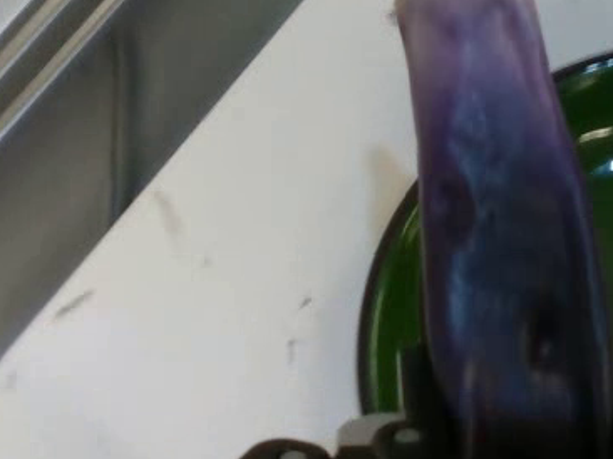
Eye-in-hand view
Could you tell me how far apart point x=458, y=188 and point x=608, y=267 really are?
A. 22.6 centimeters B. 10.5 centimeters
A
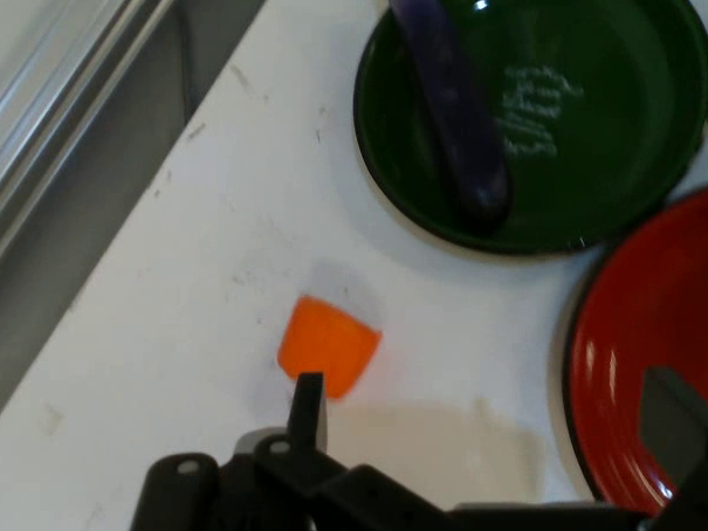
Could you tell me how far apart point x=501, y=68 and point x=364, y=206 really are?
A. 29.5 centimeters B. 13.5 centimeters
B
